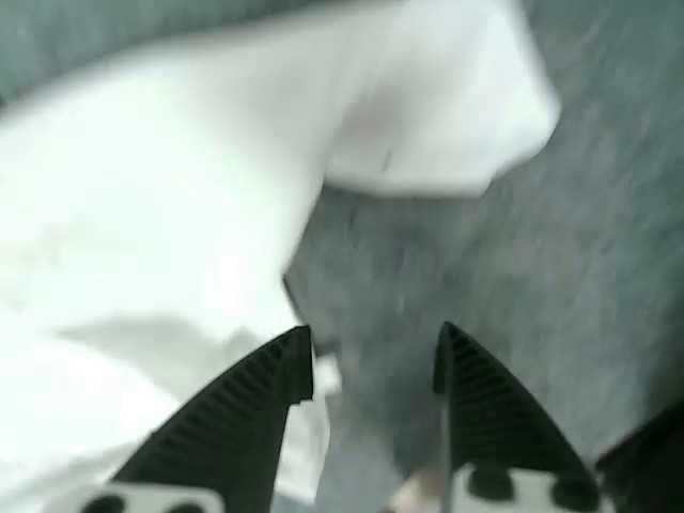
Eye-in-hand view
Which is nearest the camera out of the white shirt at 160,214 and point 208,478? Point 208,478 is closest.
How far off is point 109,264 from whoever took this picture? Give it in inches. Looks like 9.1 inches.
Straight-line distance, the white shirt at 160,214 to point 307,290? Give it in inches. Roughly 3.1 inches in a straight line.
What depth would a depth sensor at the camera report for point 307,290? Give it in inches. About 9.4 inches.
